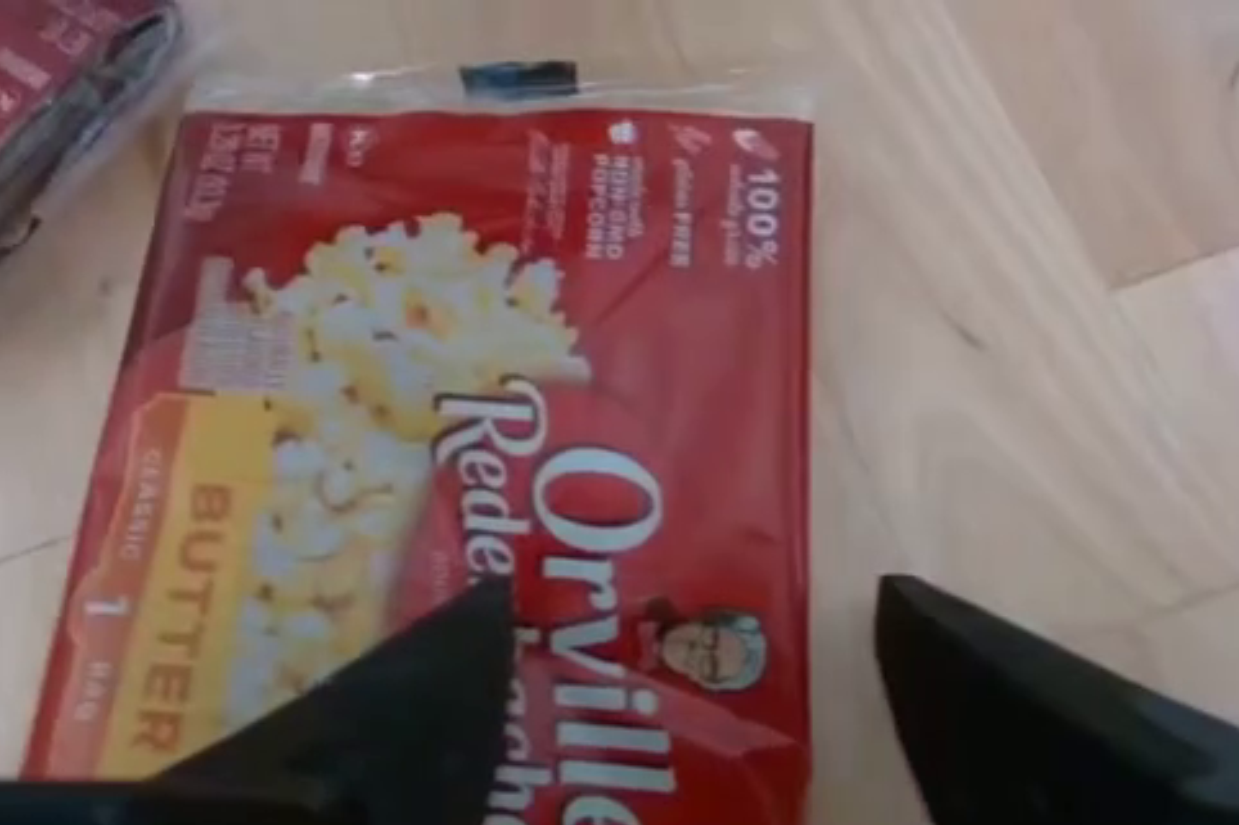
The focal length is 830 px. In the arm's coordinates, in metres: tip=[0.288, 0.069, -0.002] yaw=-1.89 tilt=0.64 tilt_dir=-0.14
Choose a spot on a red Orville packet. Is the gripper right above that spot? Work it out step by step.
Red Orville packet: at (469, 515)
Spot straight below the gripper: (690, 608)
Gap right in the image ≈ -0.028 m
Gap up in the image ≈ 0.013 m
Image right, in the arm's axes = (cos(yaw), sin(yaw)) = (cos(-1.89), sin(-1.89)) = (-0.314, -0.949)
Image up, in the arm's axes = (-sin(yaw), cos(yaw)) = (0.949, -0.314)
Move = gap right × image right + gap up × image up = -0.028 × (-0.314, -0.949) + 0.013 × (0.949, -0.314) = (0.021, 0.022) m
New position = tip + move = (0.288, 0.069) + (0.021, 0.022) = (0.309, 0.091) m
Length of the move = √(0.021² + 0.022²) = 0.030 m
Lined up (within 0.02 m)? 0.030 ≥ 0.02, so no
